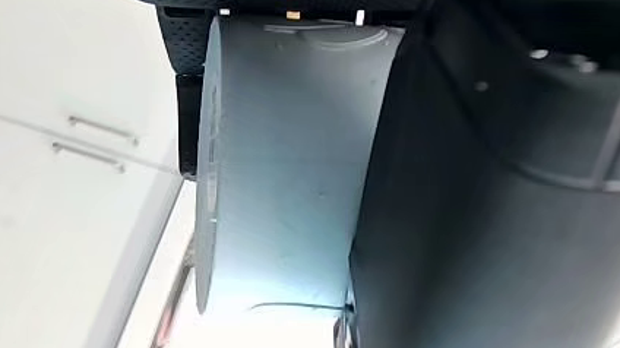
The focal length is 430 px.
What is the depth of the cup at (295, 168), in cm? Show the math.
Real size ≈ 5.3 cm
Endpoints: (288, 306), (303, 20)
Size in pixels = √((303 − 288)² + (306 − 20)²) = 286 px
Distance from the camera = focal length × real size / size in pixels = 430 × 5.3 / 286 = 8.0 cm
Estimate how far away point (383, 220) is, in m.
0.065
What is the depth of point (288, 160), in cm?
7.4
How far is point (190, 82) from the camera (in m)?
0.122
